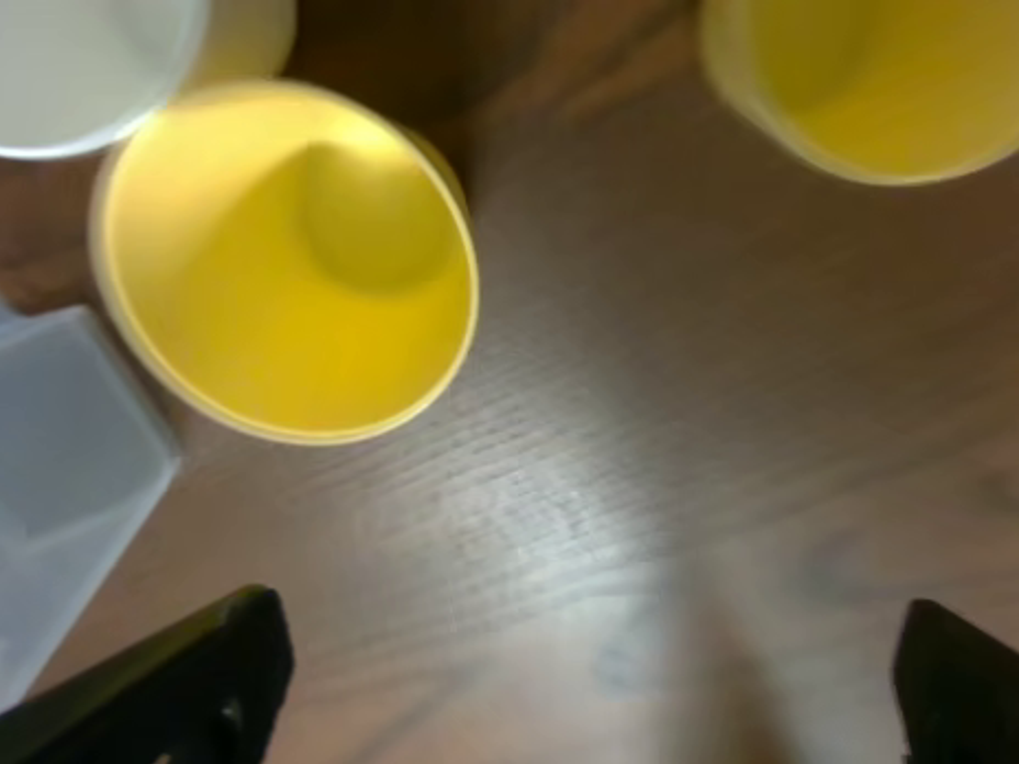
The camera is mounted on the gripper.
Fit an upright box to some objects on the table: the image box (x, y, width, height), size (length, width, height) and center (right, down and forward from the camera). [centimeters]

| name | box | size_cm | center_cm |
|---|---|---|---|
| yellow cup | [90, 81, 389, 365] | [8.1, 6.7, 8.0] | [-4.9, -3.3, 19.5] |

